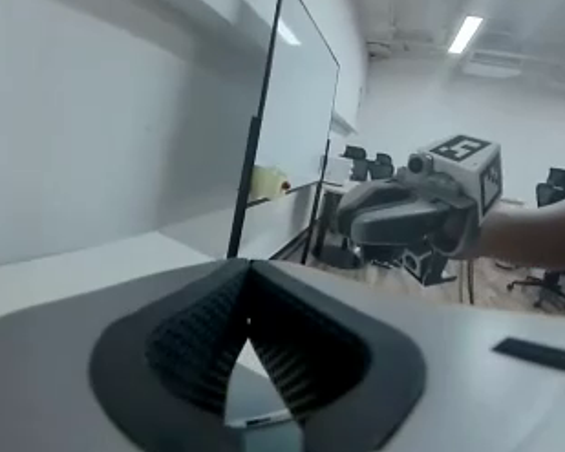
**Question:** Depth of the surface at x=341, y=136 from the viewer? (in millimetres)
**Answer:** 3856

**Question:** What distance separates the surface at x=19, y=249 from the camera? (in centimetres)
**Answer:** 54.6

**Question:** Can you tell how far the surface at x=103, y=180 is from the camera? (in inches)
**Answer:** 28.3

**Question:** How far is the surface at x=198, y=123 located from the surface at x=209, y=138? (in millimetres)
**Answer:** 114

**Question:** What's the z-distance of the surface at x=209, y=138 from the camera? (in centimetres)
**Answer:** 113.5

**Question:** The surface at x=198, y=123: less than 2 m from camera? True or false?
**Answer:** true

